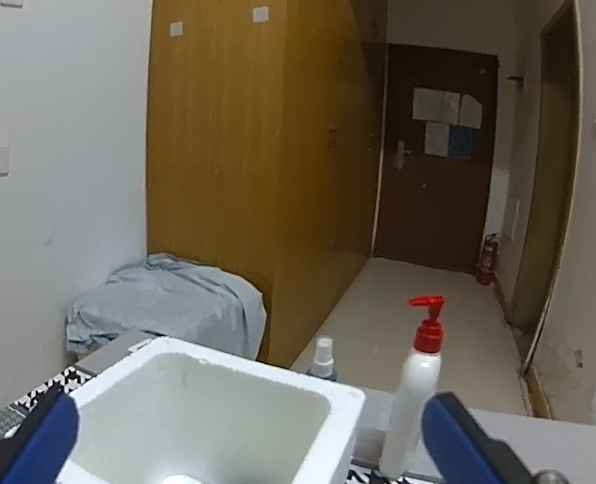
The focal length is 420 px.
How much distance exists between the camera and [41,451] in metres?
0.075

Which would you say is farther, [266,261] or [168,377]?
[266,261]

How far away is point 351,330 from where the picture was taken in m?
2.456

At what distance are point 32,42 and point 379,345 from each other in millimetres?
2190

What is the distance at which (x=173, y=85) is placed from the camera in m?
1.508

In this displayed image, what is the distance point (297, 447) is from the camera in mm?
289

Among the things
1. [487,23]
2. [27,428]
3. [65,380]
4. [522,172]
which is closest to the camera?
[27,428]

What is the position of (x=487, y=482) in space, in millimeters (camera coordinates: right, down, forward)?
(43, 50, 72)

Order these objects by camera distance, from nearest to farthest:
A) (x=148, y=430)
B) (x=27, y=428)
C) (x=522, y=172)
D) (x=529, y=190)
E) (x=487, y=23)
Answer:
(x=27, y=428)
(x=148, y=430)
(x=529, y=190)
(x=522, y=172)
(x=487, y=23)

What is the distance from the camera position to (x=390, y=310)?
2.789m

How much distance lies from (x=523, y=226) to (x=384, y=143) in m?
1.581

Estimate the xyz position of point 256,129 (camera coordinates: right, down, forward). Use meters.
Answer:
(-0.141, -0.404, 1.440)

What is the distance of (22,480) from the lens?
0.211ft

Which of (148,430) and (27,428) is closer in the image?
(27,428)

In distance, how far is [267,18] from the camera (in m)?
1.333

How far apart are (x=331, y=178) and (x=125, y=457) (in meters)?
1.979

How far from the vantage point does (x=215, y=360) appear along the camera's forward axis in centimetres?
30.7

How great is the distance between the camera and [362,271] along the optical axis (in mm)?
3579

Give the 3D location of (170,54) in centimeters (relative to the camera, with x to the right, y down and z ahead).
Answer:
(-48.7, -76.1, 148.0)

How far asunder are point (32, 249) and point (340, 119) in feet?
5.503

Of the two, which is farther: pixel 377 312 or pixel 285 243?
pixel 377 312

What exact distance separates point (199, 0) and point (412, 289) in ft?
8.498

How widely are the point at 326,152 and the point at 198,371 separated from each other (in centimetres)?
180.3
